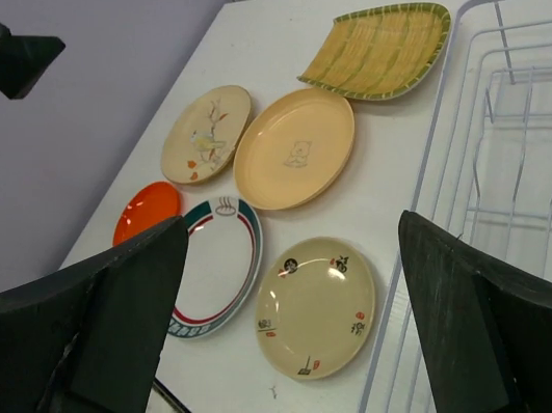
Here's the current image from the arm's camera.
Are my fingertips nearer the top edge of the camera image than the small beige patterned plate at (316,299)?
Yes.
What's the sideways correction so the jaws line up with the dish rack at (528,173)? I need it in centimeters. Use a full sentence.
Relative to the jaws, the side-to-side position of the dish rack at (528,173) is 22.5 cm right.
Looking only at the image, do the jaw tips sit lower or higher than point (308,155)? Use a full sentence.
The jaw tips are lower in the image.
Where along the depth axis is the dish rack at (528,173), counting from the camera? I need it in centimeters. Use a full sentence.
In this image, the depth of the dish rack at (528,173) is roughly 40.5 cm.
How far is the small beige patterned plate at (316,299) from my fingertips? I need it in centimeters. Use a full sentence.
The small beige patterned plate at (316,299) sits 33.7 cm from the gripper's fingertips.
